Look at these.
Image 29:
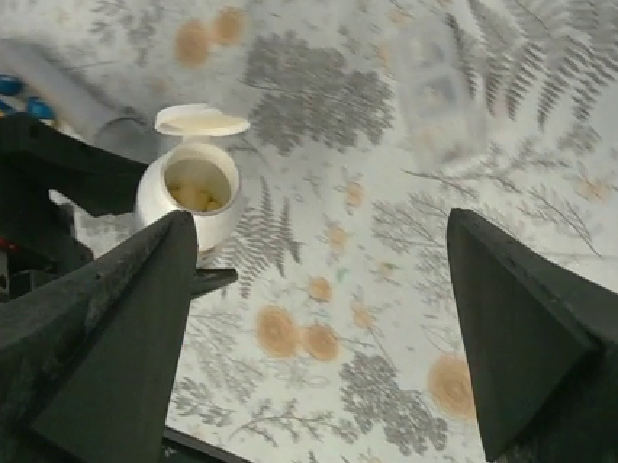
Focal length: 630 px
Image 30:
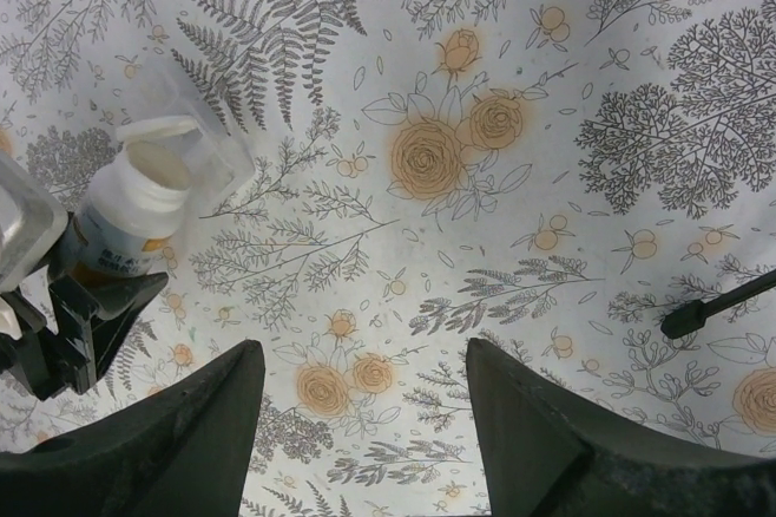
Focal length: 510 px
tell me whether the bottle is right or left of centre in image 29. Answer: Left
